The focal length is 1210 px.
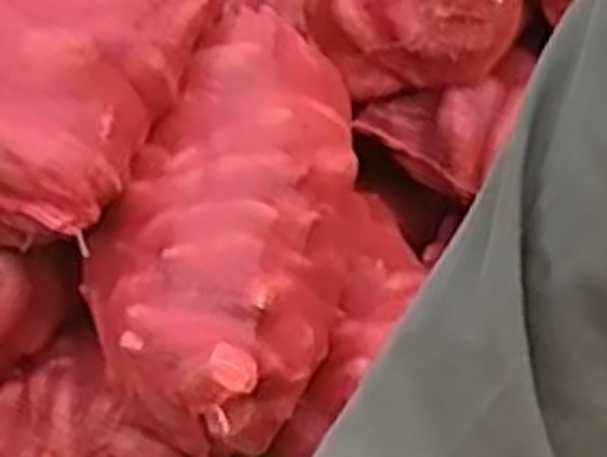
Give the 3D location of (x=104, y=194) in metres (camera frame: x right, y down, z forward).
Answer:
(-0.223, -0.038, 1.366)

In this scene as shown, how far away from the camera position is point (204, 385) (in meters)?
1.284

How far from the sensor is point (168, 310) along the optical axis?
53.14 inches

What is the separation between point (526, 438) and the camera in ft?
1.343

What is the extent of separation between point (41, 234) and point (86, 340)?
0.877 ft

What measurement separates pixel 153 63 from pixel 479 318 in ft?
3.731

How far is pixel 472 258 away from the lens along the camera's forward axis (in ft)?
1.406

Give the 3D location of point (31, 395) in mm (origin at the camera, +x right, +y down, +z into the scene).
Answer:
(-358, 220, 1581)

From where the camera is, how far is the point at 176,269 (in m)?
1.380

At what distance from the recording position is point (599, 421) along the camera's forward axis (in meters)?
0.418

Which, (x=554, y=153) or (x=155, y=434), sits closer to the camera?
(x=554, y=153)

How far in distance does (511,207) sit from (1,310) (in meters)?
1.152

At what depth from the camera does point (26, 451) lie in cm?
156.0

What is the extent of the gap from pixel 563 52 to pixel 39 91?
999 mm

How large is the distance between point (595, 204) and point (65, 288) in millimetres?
1211

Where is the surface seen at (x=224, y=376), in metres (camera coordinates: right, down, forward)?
(-0.084, 0.157, 1.280)

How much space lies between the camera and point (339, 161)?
1.606m

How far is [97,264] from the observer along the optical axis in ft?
4.678

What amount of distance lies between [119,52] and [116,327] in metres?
0.326
